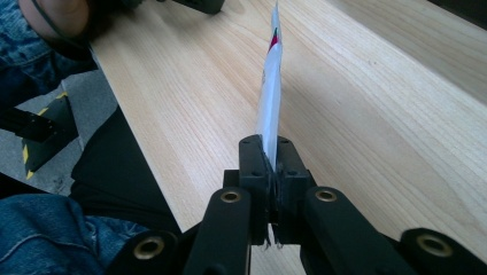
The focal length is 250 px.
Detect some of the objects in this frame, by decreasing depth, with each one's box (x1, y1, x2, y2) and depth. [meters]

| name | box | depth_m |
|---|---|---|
| black device | [0, 93, 78, 176] | 1.209 |
| black device | [107, 135, 487, 275] | 0.068 |

